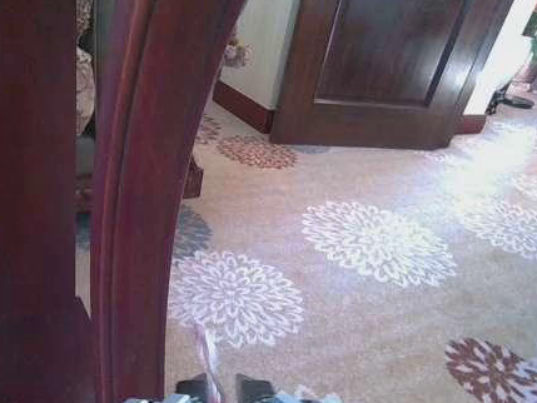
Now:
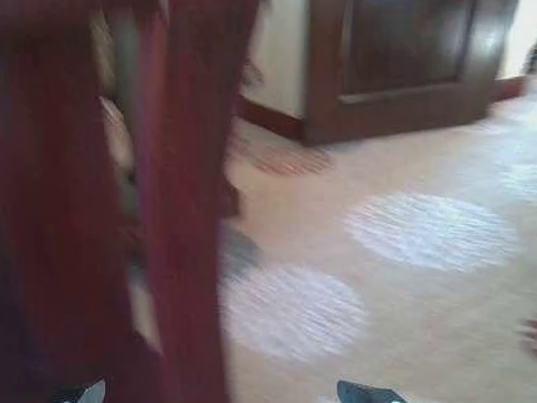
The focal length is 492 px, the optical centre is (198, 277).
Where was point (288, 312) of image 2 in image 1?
[229, 298]
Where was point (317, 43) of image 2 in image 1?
[302, 39]
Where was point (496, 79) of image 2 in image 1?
[461, 113]
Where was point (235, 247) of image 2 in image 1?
[188, 226]
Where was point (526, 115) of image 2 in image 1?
[481, 153]
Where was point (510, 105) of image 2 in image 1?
[469, 140]
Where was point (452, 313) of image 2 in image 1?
[385, 324]
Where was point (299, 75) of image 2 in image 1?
[279, 68]
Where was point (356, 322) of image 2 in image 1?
[292, 317]
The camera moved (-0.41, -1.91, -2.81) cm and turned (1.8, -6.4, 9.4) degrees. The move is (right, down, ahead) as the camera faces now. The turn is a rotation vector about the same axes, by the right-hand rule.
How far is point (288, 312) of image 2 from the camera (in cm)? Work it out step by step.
Match in image 1: (229, 298)
Lens distortion: small
Corrected for the turn = (229, 298) rotated by (-1.8, 6.4, -9.4) degrees = (289, 304)
Shift in y = 304 - 312 = -8 px, too small to triangulate
Depth by eye ≈ 108.8 cm
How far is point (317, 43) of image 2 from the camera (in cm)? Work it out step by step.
Match in image 1: (302, 39)
Lens distortion: small
Corrected for the turn = (302, 39) rotated by (-1.8, 6.4, -9.4) degrees = (319, 34)
Shift in y = 34 - 43 = -9 px, too small to triangulate
Depth by eye ≈ 171.6 cm
